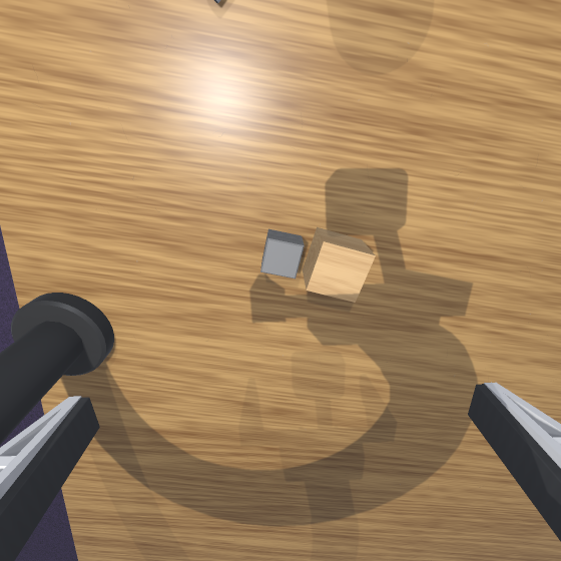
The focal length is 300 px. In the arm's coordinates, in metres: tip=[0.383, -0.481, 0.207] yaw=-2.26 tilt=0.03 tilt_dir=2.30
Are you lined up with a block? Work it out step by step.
Block: pixel (282, 253)
Spot straight below the gripper: (278, 221)
Error right in the picture ≈ 0.002 m
Error up in the picture ≈ -0.020 m
Picture right, in the arm's axes = (cos(yaw), sin(yaw)) = (cos(-2.26), sin(-2.26)) = (-0.636, -0.772)
Picture up, in the arm's axes = (-sin(yaw), cos(yaw)) = (0.772, -0.636)
Move = error right × picture right + error up × picture up = 0.002 × (-0.636, -0.772) + (-0.020) × (0.772, -0.636) = (-0.017, 0.011) m
New position = tip + move = (0.383, -0.481) + (-0.017, 0.011) = (0.366, -0.470) m
Distance to move = √((-0.017)² + 0.011²) = 0.02025 m
Lined up (within 0.02 m)? 0.02025 ≥ 0.02, so no
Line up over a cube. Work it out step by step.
Cube: pixel (337, 264)
Spot straight below the gripper: (278, 221)
Error right in the picture ≈ 0.046 m
Error up in the picture ≈ -0.026 m
Picture right, in the arm's axes = (cos(yaw), sin(yaw)) = (cos(-2.26), sin(-2.26)) = (-0.636, -0.772)
Picture up, in the arm's axes = (-sin(yaw), cos(yaw)) = (0.772, -0.636)
Move = error right × picture right + error up × picture up = 0.046 × (-0.636, -0.772) + (-0.026) × (0.772, -0.636) = (-0.049, -0.019) m
New position = tip + move = (0.383, -0.481) + (-0.049, -0.019) = (0.334, -0.500) m
Distance to move = √((-0.049)² + (-0.019)²) = 0.053 m
Lined up already (within 0.02 m)? 0.053 ≥ 0.02, so no
